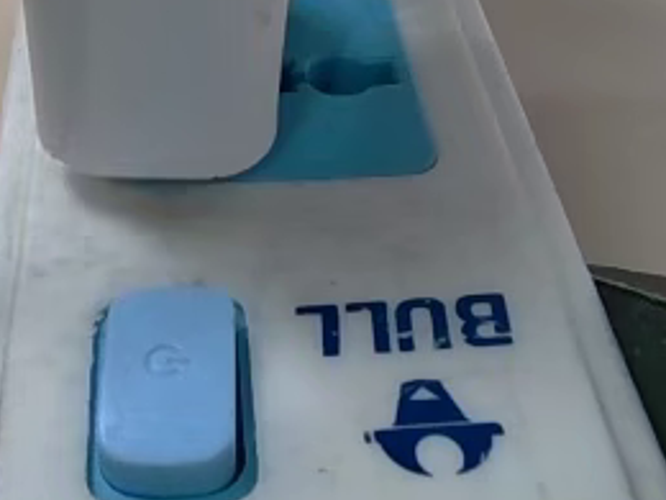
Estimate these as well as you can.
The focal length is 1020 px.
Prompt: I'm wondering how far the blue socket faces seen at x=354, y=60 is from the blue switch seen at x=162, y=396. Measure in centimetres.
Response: 4.8 cm.

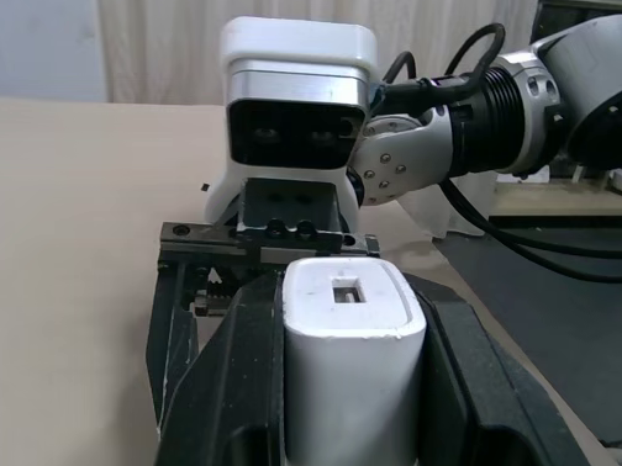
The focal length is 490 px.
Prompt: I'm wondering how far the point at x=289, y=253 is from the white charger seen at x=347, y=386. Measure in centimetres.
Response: 9.7 cm.

